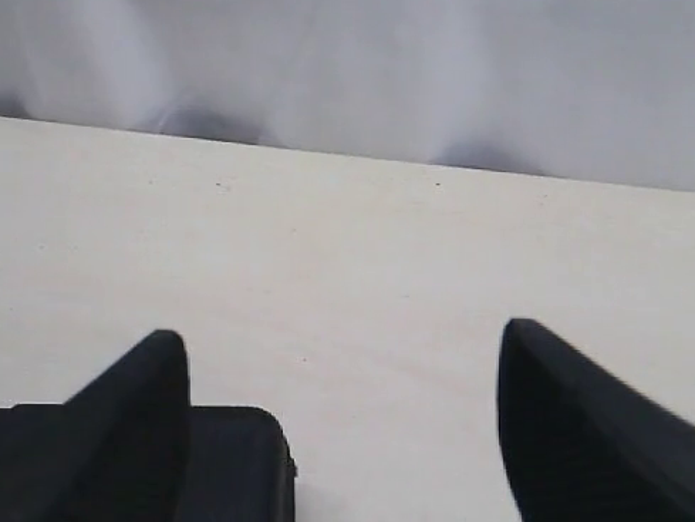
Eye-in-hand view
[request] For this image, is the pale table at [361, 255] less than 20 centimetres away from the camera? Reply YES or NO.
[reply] NO.
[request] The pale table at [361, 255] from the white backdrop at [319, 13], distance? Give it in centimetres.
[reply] 14.3 centimetres.
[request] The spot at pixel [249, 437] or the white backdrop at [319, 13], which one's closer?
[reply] The spot at pixel [249, 437].
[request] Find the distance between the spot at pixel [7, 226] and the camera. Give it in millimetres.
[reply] 414 millimetres.
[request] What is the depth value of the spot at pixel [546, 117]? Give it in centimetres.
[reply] 43.3 centimetres.
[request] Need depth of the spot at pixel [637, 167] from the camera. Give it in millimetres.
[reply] 448 millimetres.
